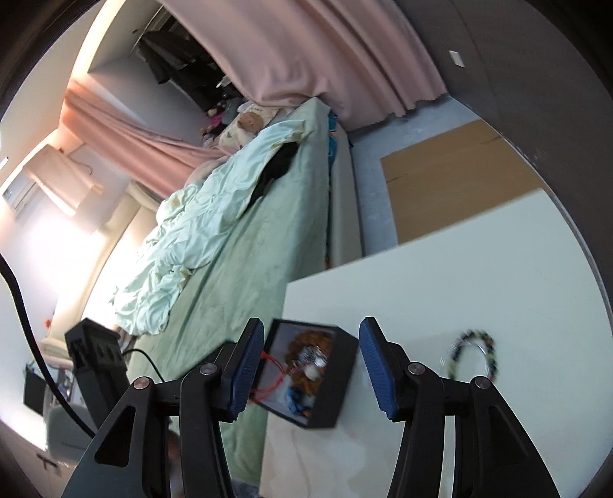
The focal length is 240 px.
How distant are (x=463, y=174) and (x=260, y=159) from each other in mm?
816

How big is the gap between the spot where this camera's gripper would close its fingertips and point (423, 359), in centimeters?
15.7

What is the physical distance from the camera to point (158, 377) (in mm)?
592

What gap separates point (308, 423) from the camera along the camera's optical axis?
0.629ft

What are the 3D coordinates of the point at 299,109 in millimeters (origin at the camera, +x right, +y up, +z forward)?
(-62, 919, 1198)

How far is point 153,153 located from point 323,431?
7.485ft

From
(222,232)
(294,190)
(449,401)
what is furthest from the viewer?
(222,232)

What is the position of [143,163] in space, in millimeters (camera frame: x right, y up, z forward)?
(-1571, 943, 1678)

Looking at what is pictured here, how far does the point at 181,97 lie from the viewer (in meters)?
1.789

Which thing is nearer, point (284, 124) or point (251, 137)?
point (284, 124)

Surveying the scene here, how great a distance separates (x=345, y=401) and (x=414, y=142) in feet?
4.354

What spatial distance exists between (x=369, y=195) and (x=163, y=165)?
1.844m

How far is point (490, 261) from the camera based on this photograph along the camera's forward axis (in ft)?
0.686

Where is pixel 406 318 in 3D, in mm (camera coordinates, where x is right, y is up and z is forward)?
(111, -63, 250)

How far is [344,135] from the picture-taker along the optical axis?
1.353 metres

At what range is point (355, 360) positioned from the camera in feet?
0.859

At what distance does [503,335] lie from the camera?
0.166m

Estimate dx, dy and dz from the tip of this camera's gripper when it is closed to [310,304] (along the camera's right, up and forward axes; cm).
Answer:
(-0.1, -2.6, 22.9)

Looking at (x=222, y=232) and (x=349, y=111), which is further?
(x=349, y=111)

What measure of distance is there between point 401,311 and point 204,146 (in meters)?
1.982

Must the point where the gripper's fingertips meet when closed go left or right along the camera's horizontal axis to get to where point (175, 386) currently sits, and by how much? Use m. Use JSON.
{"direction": "left", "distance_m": 0.050}

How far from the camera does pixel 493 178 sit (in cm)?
68.1

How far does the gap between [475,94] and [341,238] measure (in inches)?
42.24

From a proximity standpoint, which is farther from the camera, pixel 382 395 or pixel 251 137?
pixel 251 137

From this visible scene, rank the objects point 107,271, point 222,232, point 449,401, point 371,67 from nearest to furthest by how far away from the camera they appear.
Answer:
point 449,401
point 222,232
point 371,67
point 107,271

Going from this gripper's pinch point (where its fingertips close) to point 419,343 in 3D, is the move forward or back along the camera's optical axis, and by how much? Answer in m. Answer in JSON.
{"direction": "forward", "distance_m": 0.096}

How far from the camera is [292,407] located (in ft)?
0.788
